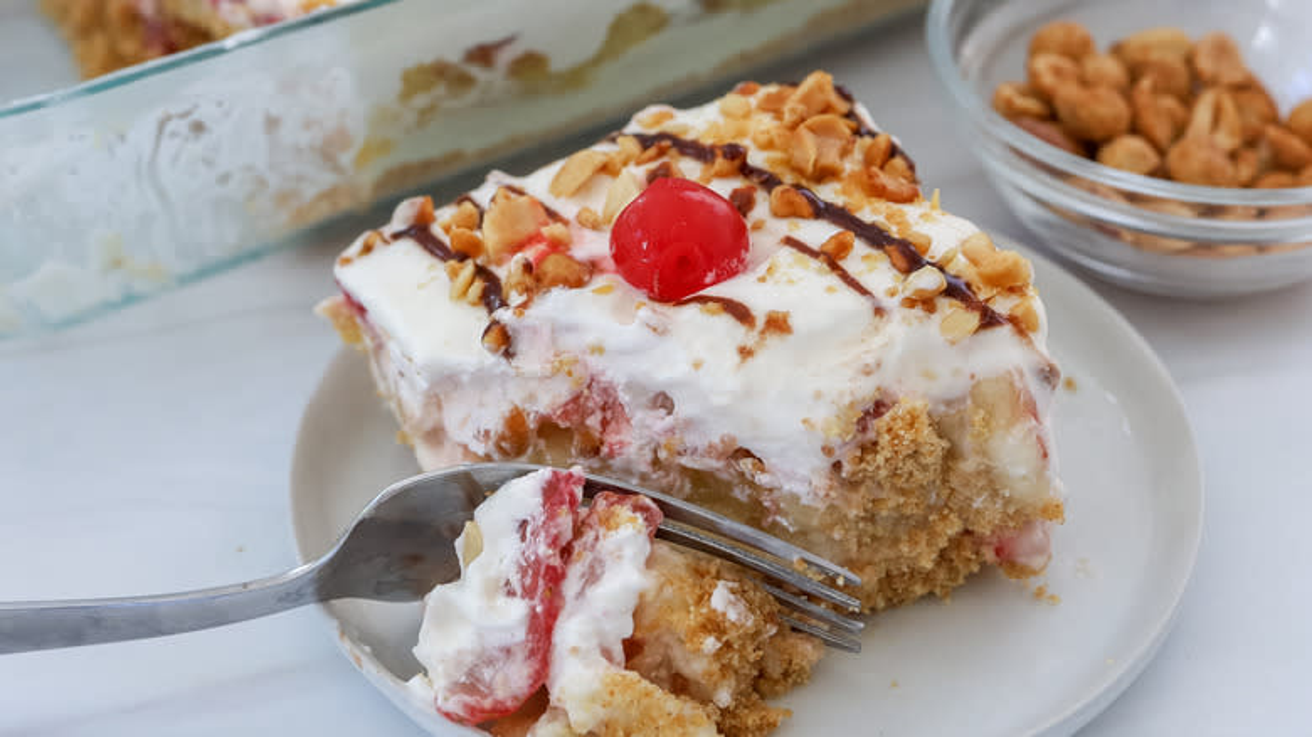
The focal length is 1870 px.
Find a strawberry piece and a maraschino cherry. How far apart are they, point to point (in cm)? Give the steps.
Strawberry piece: at (544, 613), depth ≈ 23.9 cm
Maraschino cherry: at (678, 239), depth ≈ 25.0 cm
Offset across the image ≈ 5.1 cm
Depth offset = 25.0 − 23.9 = 1.1 cm
Total distance = √(offset across the image² + depth offset²) = √(5.1² + 1.1²) = 5.2 cm
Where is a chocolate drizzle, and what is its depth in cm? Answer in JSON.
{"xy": [835, 217], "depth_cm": 26.3}
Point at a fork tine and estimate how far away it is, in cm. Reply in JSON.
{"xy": [725, 529], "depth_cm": 24.8}
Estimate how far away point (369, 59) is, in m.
0.314
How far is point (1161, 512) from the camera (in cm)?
26.8
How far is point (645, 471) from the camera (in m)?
0.259
